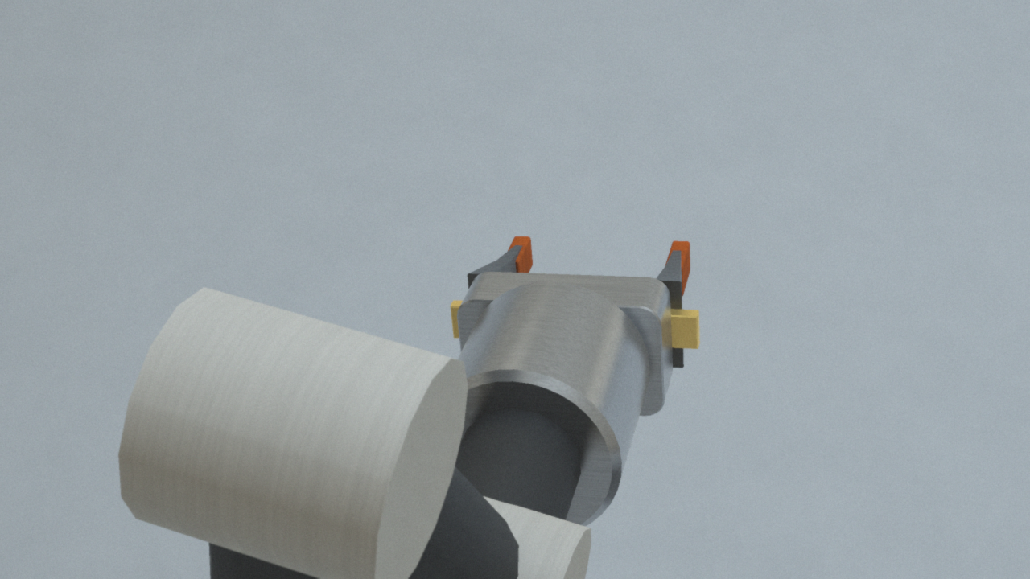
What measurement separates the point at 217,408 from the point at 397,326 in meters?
0.809

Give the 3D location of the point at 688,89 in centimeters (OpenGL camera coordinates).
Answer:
(14.7, 16.9, -134.1)

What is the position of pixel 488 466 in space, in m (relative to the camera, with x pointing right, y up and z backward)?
(-0.009, -0.058, -0.515)

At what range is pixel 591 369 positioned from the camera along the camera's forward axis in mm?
555

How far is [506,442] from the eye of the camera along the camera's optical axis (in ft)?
1.731

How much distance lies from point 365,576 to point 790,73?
3.548 ft

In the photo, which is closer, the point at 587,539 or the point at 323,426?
the point at 323,426

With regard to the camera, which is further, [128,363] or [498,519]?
[128,363]

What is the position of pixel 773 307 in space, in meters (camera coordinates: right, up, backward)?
(0.191, -0.013, -1.171)

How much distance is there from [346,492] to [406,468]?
0.015m

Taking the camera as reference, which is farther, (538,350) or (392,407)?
(538,350)

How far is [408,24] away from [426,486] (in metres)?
1.069

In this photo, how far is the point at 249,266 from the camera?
46.71 inches

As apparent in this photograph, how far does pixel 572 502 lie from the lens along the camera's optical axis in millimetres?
559

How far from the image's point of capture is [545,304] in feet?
1.908

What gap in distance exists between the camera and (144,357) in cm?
112.3

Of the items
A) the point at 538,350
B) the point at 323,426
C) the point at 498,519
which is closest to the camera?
the point at 323,426

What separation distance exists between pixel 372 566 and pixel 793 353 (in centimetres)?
83.5

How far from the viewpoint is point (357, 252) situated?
3.934ft

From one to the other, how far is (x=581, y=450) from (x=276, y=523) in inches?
8.65

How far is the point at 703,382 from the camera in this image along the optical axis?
1.120m

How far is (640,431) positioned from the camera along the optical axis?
1089 mm

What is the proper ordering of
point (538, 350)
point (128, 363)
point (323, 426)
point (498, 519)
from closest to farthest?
point (323, 426)
point (498, 519)
point (538, 350)
point (128, 363)
